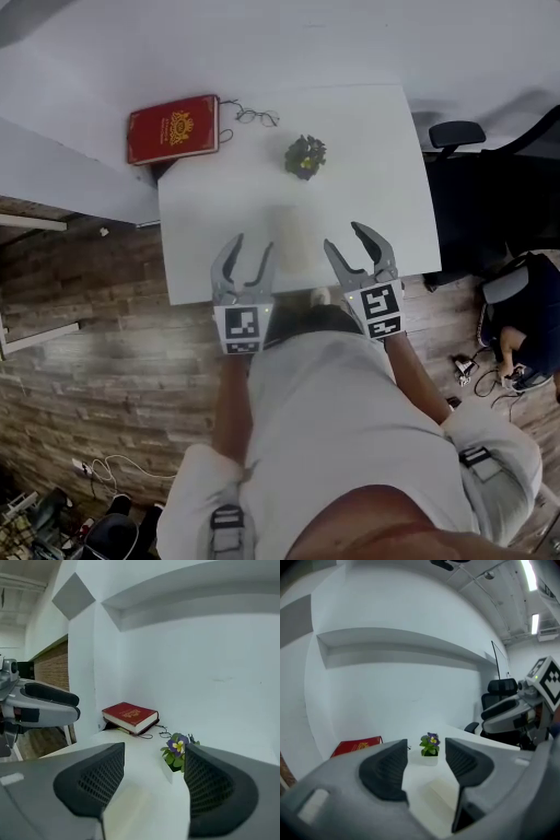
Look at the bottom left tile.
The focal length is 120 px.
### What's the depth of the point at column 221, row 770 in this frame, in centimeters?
6.0cm

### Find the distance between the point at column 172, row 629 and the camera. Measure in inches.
19.3in

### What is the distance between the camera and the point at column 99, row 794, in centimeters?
8.2cm

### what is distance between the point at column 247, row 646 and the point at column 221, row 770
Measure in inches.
19.5in

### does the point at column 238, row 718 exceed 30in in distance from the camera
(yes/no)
No

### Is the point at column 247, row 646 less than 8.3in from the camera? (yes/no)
No

